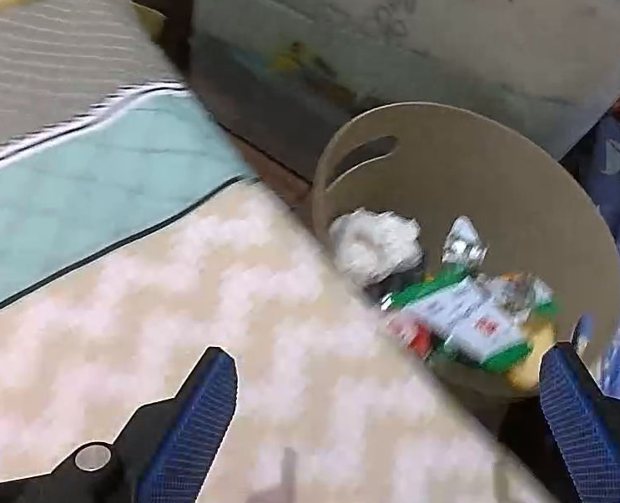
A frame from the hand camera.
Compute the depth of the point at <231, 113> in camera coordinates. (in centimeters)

55.1 centimeters

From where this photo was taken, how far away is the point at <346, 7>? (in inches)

14.9 inches

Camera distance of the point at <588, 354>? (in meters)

0.268 meters

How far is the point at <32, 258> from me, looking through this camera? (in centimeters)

20.7 centimeters

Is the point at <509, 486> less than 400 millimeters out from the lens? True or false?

true

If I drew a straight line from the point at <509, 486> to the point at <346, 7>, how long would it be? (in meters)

0.355 meters

